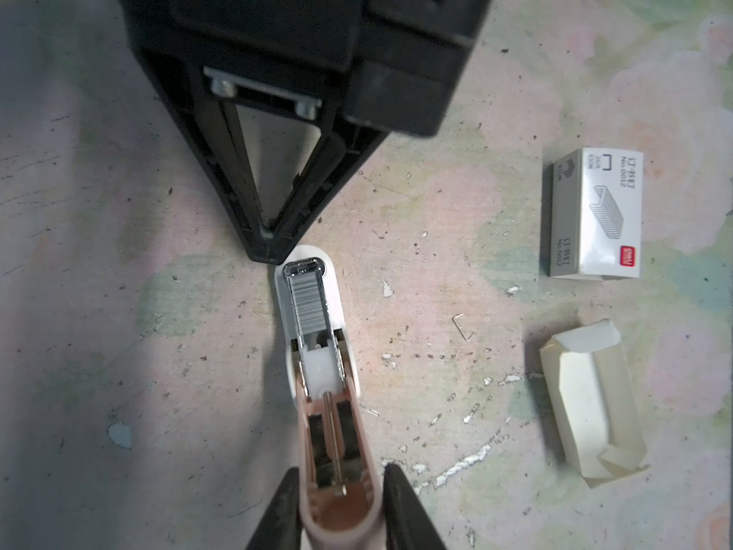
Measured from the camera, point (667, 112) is 18.0 centimeters away.
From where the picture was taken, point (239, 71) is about 6.7 centimeters away.
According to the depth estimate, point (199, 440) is 12.9 centimeters from the camera.
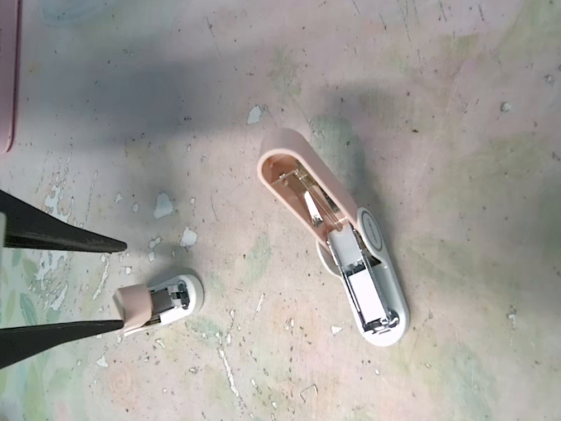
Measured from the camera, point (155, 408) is 28.8 centimeters away.
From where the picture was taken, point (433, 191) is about 18.6 centimeters away.
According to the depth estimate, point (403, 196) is 19.4 centimeters from the camera.
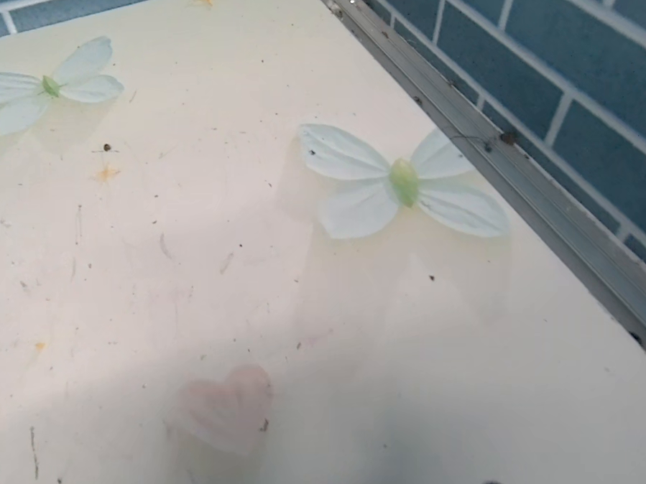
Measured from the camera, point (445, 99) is 36.1 centimeters away.
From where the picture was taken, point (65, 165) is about 25.3 centimeters away.
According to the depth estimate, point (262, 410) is 17.8 centimeters from the camera.
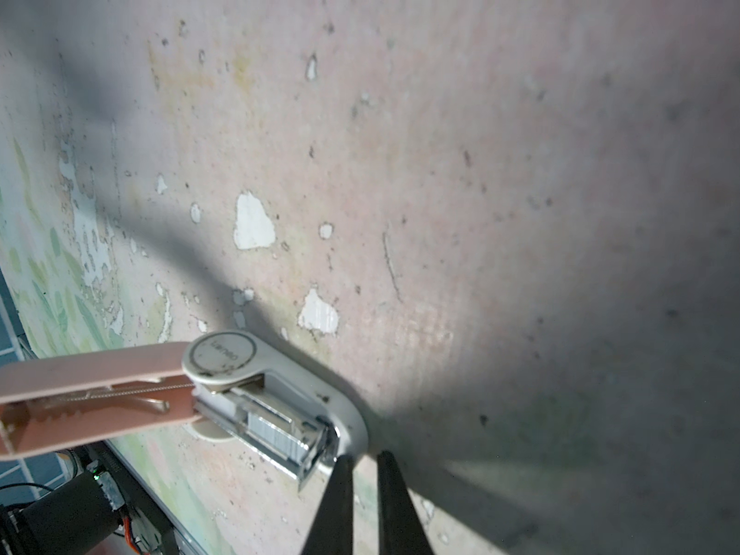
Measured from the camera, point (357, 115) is 7.2 centimeters away.
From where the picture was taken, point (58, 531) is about 24.3 centimeters away.
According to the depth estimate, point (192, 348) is 10.0 centimeters from the camera.
